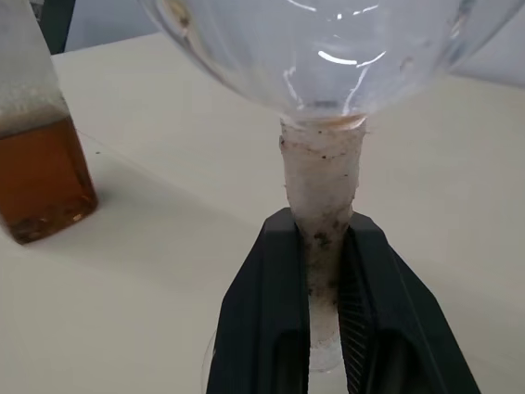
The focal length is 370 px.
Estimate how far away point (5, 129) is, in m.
0.186
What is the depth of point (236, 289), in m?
0.068
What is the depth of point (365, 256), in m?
0.073
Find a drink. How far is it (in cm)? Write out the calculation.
Pixel: (51, 203)
Edges: (20, 131), (51, 234)
Size in pixels = √((51 - 20)² + (234 - 131)²) = 108 px
True size ≈ 6.4 cm
Distance from the camera = focal length × true size / size in pixels = 370 × 6.4 / 108 = 21.9 cm
